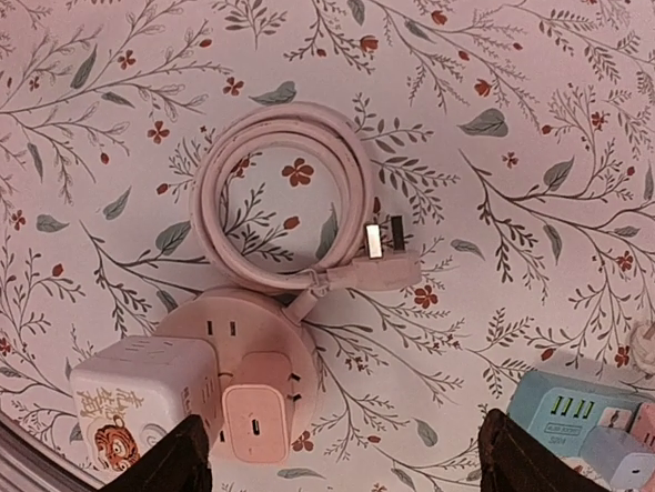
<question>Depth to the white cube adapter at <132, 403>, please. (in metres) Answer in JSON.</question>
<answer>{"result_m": 0.131}</answer>
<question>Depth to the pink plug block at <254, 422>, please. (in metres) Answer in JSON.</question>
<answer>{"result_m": 0.149}</answer>
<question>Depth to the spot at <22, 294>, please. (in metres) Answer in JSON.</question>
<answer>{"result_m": 0.217}</answer>
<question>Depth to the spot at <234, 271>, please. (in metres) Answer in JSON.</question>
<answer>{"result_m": 0.209}</answer>
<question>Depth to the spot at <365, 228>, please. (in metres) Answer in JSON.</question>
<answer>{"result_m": 0.213}</answer>
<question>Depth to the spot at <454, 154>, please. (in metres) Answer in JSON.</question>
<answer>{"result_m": 0.216}</answer>
